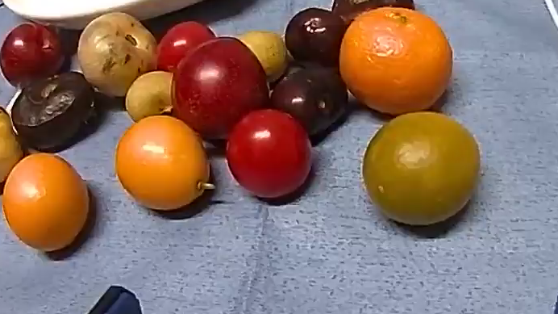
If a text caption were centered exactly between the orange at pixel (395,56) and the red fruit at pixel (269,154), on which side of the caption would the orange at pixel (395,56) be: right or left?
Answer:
right
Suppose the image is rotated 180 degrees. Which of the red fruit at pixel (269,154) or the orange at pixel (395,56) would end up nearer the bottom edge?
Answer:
the orange
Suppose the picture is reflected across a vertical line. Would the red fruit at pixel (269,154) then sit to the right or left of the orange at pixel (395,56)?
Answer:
right
